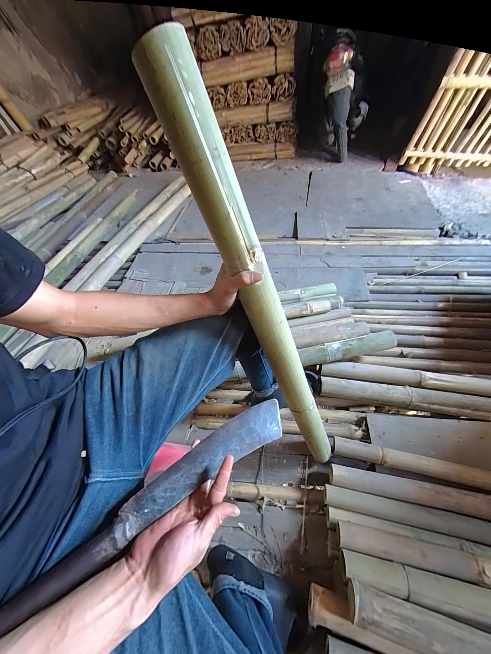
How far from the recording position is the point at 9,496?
272mm

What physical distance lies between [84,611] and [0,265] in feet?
1.278

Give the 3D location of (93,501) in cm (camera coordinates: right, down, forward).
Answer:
(-22.0, 25.3, 32.7)

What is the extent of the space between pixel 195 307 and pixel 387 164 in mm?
2555

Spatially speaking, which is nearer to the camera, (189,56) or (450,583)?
(189,56)

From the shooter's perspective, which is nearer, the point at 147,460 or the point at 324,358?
the point at 147,460

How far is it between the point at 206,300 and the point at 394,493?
793 mm

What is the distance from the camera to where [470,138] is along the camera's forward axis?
70.94 inches

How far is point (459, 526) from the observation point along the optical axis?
626 millimetres

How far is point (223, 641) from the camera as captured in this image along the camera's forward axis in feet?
0.941

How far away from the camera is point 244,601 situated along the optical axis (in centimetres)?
47.0

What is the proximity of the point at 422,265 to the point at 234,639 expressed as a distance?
1.587 m

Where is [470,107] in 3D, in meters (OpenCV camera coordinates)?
(1.640, -1.598, 1.642)

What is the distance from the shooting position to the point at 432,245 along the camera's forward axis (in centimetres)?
134.1

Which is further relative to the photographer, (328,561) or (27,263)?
(328,561)

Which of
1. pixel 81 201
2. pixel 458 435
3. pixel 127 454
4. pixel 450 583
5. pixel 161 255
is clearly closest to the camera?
pixel 127 454

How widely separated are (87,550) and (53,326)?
31.7 centimetres

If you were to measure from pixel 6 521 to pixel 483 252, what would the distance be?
2024 millimetres

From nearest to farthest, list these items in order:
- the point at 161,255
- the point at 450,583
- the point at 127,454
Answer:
the point at 127,454 < the point at 450,583 < the point at 161,255

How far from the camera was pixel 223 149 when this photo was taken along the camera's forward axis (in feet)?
1.058

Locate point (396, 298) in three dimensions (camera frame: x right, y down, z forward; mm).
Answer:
(773, -147, 1152)

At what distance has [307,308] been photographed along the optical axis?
1022mm

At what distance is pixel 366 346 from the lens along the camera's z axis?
2.847 feet
